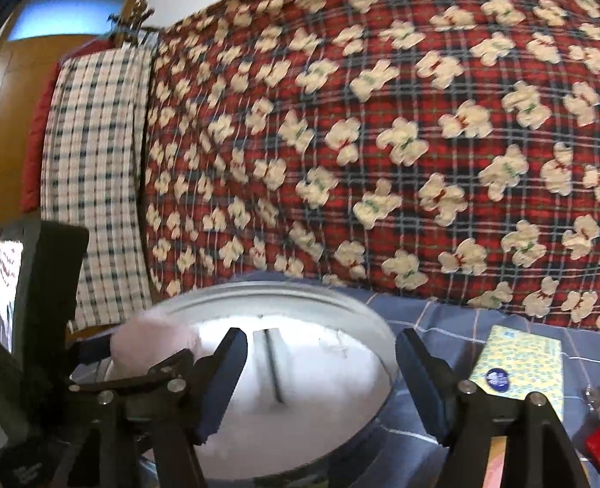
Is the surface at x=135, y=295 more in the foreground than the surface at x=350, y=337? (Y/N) N.
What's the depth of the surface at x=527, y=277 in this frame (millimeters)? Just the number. 297
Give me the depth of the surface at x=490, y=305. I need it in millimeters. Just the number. 342
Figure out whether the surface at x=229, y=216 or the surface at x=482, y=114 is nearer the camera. surface at x=482, y=114
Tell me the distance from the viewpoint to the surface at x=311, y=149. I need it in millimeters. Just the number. 442
